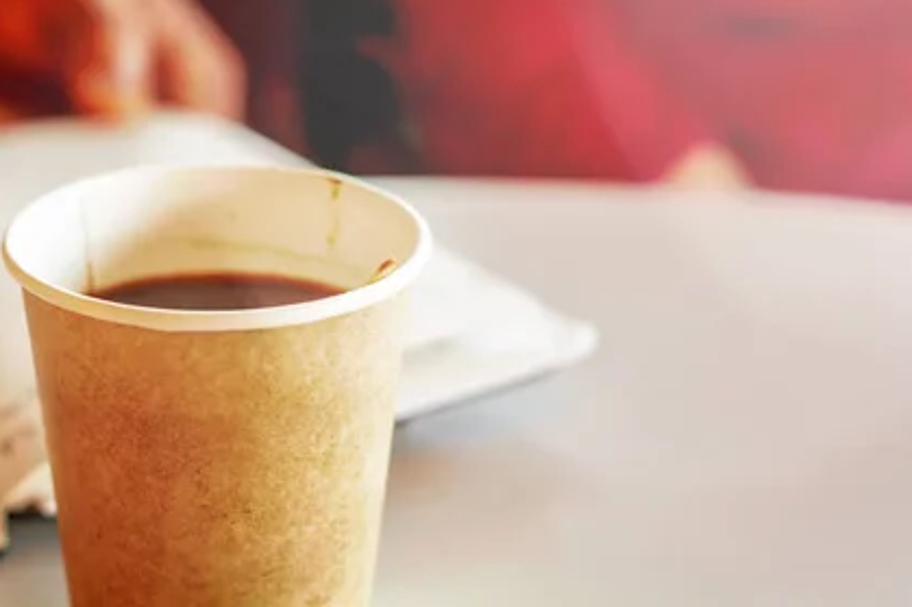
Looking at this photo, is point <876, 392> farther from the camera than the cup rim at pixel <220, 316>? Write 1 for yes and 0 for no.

1

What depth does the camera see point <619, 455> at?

52.4 cm

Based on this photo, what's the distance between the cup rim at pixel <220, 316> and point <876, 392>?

21.1 cm

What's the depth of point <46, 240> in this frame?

45.0 cm

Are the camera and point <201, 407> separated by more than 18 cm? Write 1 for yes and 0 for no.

1

